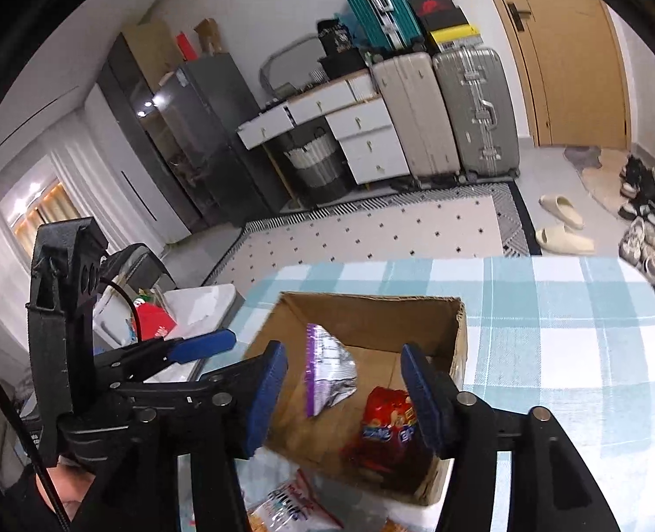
Looking at this photo, what's the depth of the surface at column 220, row 157? [mm] approximately 1714 mm
closer to camera: the surface at column 169, row 229 or the surface at column 434, row 381? the surface at column 434, row 381
How far back from the lens is the surface at column 424, row 394? [mm] approximately 79 mm
The surface at column 277, row 329 and the surface at column 532, row 100: which is further from the camera? the surface at column 532, row 100
Find the real distance, not the image one, between the surface at column 424, row 394 and the surface at column 434, row 381. [mm] approximately 6 mm
How much distance separates the camera from the surface at column 292, row 440? [mm] approximately 247 mm
